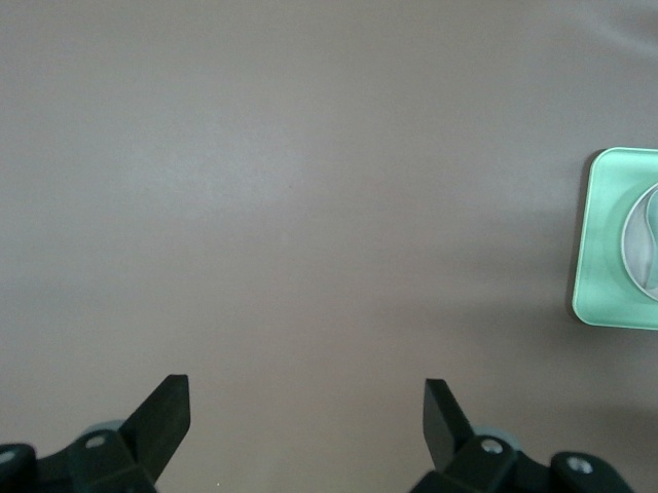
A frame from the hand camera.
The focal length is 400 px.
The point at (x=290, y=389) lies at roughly 64.1 cm from the camera.
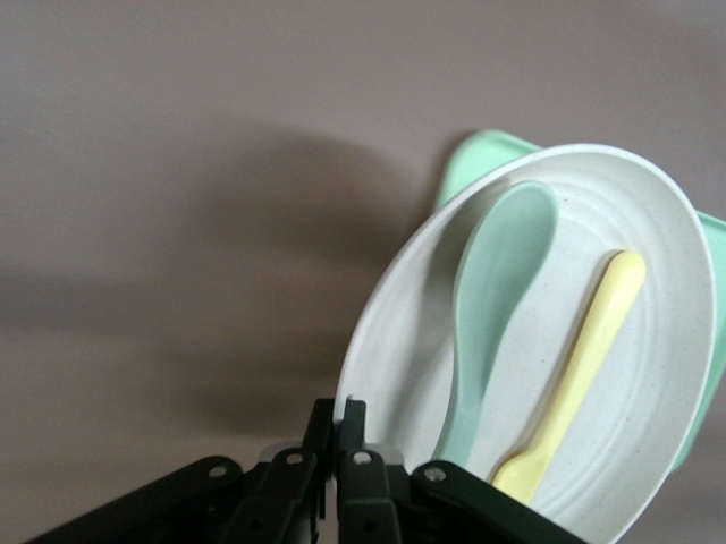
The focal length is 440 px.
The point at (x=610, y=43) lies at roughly 32.1 cm from the camera.
